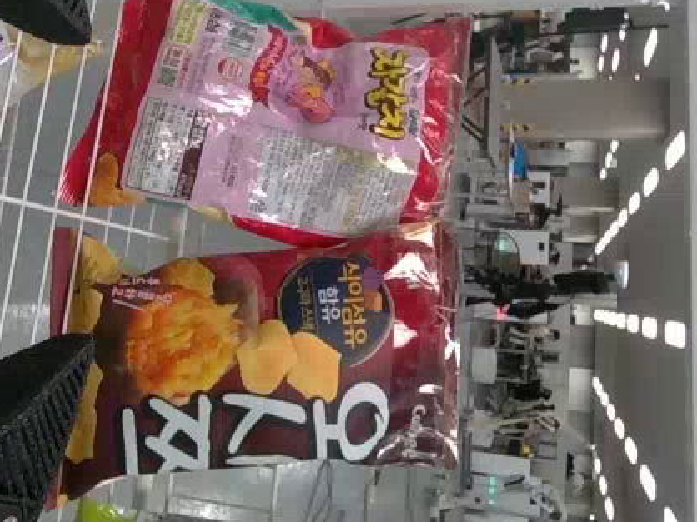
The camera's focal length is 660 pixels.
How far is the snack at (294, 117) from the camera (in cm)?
41.4
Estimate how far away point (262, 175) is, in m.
0.397
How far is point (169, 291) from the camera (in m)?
0.374
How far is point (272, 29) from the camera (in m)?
0.417
